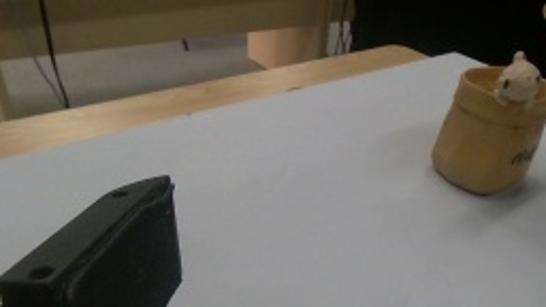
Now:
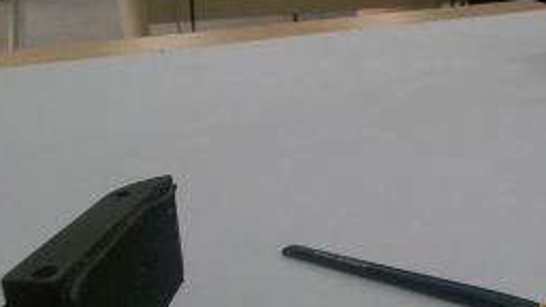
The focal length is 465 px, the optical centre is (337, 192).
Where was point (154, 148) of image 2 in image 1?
out of view
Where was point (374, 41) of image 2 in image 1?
[201, 133]
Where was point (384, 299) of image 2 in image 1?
out of view
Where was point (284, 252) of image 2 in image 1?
out of view
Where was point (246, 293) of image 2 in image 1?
out of view
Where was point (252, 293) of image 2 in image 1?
out of view
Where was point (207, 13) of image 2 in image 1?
[71, 46]
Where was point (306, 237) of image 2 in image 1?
out of view
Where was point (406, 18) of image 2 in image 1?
[256, 82]
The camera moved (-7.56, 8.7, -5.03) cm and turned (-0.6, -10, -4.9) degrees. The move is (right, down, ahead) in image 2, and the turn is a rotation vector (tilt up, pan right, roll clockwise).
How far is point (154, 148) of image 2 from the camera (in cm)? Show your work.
Match in image 1: out of view, so can't triangulate
Depth by eye ≈ 26.8 cm
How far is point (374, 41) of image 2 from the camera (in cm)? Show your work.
Match in image 1: (201, 133)
Lens distortion: small
With the camera's turn undone = (201, 133) rotated by (0.6, 10, 4.9) degrees = (291, 122)
Disparity in x = 291 − 374 = -83 px
Pixels from centre = 291 − 337 = -46 px
Depth = (focal length × move right − pixels from centre × move ahead) ÷ disparity = (465 × (-7.56) − (-46) × (-5.03)) ÷ (-83) = (-3515.4 − 231.38) ÷ (-83) = -3746.78 ÷ (-83) = 45.1 cm
